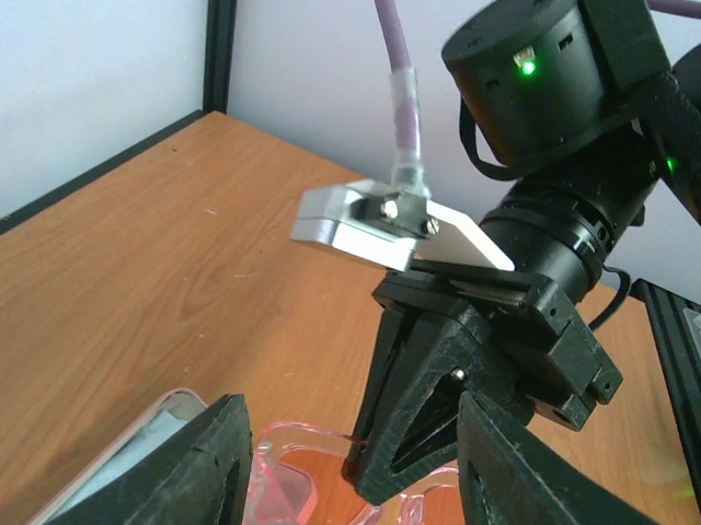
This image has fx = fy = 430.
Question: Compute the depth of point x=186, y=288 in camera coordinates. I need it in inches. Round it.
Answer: ~16 inches.

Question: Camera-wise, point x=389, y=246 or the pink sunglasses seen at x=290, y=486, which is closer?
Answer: Point x=389, y=246.

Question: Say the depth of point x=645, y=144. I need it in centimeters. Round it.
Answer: ~19 centimeters.

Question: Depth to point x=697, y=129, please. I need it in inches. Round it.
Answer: ~7 inches.

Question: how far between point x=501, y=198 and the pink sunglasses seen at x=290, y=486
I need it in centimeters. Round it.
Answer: ~52 centimeters.

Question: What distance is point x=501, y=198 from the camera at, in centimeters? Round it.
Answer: ~65 centimeters.

